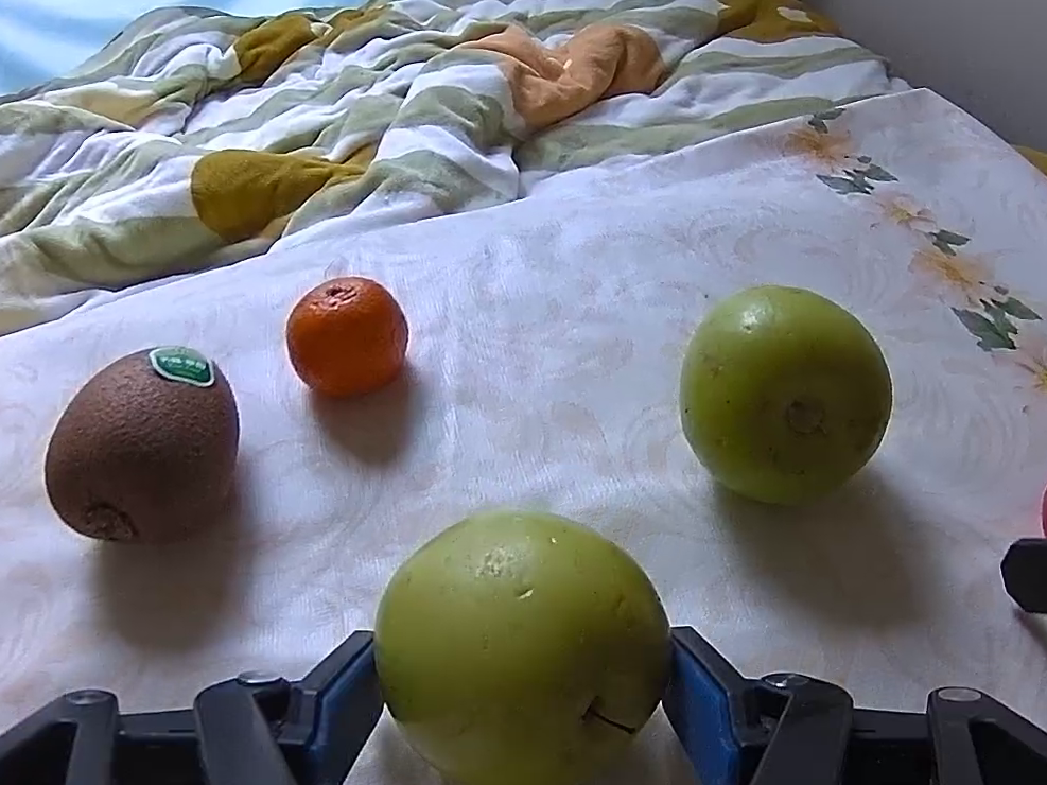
How much is the width of the large green apple located at (521, 633)? In millimeters, please. 48 mm
